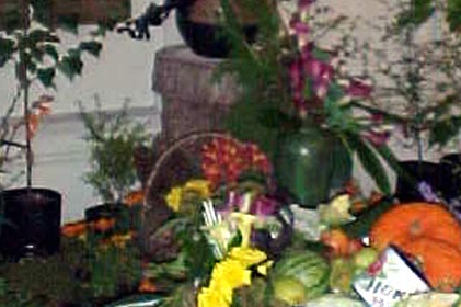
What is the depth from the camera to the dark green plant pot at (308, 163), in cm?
357.6
